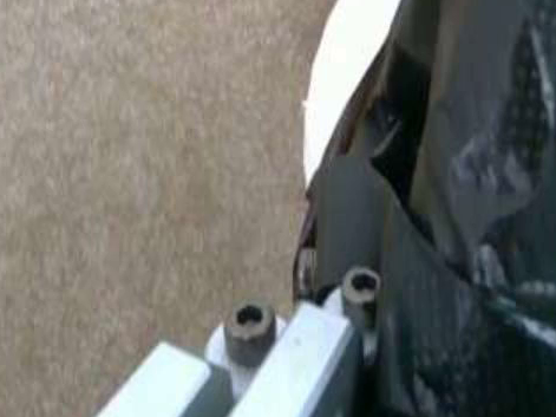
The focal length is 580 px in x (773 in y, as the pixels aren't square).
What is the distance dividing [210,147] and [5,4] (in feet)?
0.61

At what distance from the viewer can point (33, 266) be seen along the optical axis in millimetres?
434

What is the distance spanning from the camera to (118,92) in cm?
47.3

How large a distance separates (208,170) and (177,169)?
0.02m

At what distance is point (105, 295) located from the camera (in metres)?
0.43

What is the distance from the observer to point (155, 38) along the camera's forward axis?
0.49 meters

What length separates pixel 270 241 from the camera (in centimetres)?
45.8

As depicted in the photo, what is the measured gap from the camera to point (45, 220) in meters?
0.44

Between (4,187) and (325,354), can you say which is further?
(4,187)

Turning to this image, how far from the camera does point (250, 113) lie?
0.48 m

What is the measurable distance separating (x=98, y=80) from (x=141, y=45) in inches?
1.59

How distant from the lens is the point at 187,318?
437 mm

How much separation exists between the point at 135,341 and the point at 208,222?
0.08m

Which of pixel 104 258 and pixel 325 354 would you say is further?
pixel 104 258

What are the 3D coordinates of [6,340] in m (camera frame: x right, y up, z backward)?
(-0.182, -0.066, -0.420)

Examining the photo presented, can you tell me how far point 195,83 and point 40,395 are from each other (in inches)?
8.06

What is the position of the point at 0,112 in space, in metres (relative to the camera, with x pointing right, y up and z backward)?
(-0.208, 0.055, -0.457)

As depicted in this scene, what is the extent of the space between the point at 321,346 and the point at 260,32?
0.43m

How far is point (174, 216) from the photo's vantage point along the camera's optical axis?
454 millimetres

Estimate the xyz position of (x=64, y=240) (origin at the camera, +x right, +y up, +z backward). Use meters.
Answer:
(-0.153, -0.016, -0.440)
